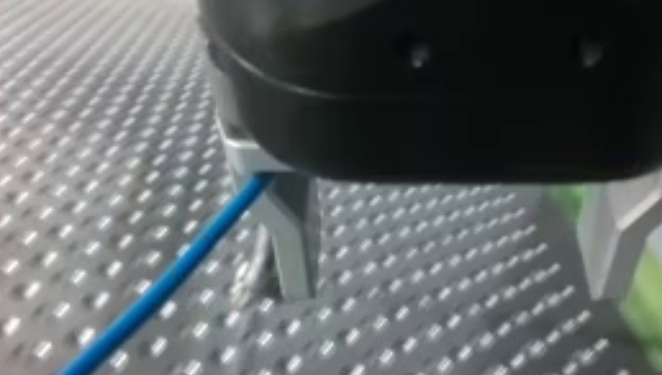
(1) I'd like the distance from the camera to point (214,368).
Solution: Its depth is about 22.6 cm.
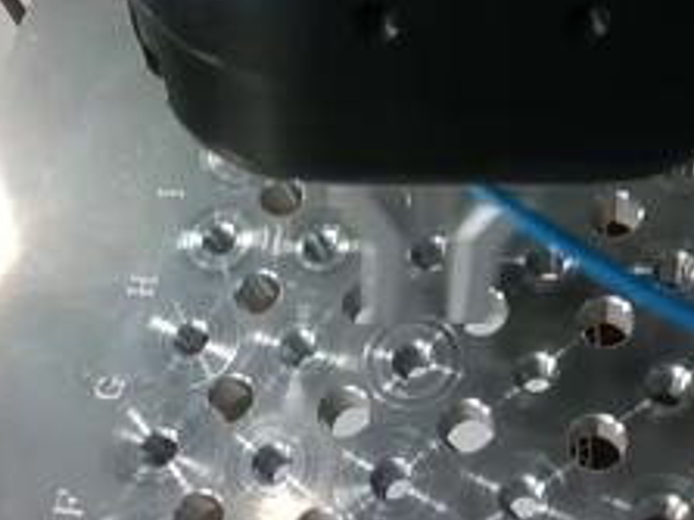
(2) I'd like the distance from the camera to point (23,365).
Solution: Its depth is about 17.3 cm.
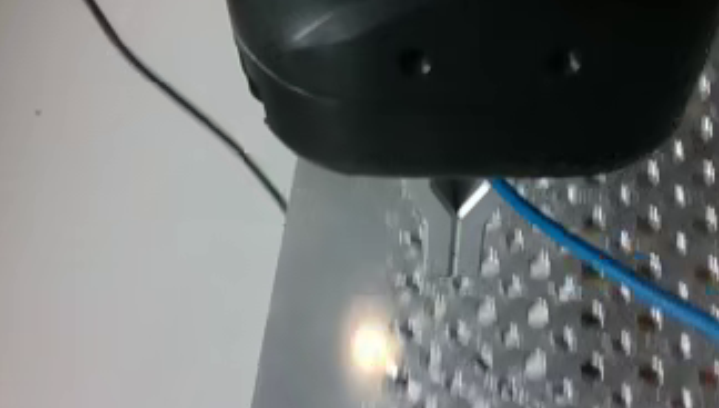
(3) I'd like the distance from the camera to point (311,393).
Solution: Its depth is about 27.0 cm.
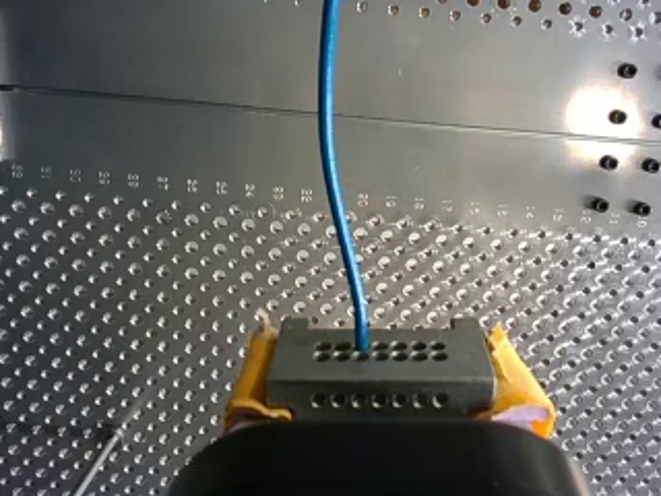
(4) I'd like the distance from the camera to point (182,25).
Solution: Its depth is about 41.4 cm.
